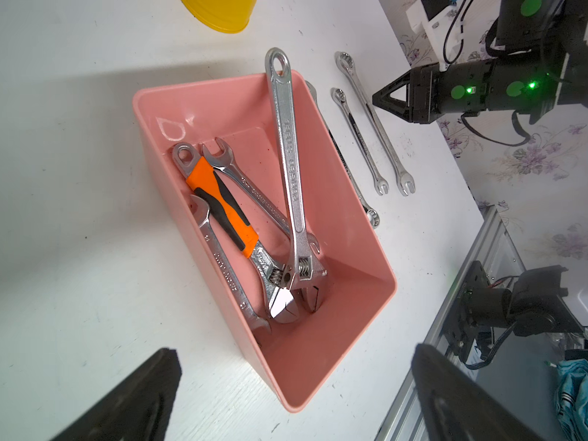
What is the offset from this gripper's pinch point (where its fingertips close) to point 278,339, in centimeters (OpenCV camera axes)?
(-1.8, 6.6, 16.3)

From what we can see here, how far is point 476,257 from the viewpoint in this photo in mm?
534

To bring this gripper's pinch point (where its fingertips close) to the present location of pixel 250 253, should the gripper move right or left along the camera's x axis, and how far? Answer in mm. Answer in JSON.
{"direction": "left", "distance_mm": 47}

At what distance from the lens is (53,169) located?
19.6 cm

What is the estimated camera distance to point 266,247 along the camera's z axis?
27.7 cm

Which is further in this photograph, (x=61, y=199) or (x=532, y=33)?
(x=532, y=33)

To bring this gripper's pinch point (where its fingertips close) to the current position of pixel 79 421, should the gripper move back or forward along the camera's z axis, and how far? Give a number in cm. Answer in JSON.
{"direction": "back", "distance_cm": 3.2}

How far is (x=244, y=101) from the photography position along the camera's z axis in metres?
0.24

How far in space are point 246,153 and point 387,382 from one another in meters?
0.34

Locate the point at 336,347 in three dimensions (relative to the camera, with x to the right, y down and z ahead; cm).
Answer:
(3.6, 10.1, 21.2)

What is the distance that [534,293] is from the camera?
1.220ft

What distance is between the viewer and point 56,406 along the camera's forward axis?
173mm

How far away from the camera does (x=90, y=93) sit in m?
0.22

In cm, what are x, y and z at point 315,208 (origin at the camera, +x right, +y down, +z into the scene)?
(2.7, -1.3, 29.8)

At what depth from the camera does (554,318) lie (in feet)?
1.16

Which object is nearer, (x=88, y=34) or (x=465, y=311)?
(x=88, y=34)

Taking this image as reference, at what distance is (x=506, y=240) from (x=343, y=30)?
2.064ft

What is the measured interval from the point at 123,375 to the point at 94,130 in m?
0.19

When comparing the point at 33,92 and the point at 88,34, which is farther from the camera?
the point at 88,34

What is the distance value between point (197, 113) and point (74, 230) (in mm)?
131

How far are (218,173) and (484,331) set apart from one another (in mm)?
524

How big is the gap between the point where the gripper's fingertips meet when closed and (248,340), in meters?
0.09

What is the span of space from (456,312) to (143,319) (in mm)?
485

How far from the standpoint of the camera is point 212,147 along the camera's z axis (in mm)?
267

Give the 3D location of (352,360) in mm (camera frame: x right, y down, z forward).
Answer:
(74, 165, 312)

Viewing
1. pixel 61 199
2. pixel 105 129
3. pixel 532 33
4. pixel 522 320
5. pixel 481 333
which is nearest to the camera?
pixel 61 199

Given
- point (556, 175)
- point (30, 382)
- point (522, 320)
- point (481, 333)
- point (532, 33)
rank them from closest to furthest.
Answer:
point (30, 382) < point (532, 33) < point (522, 320) < point (481, 333) < point (556, 175)
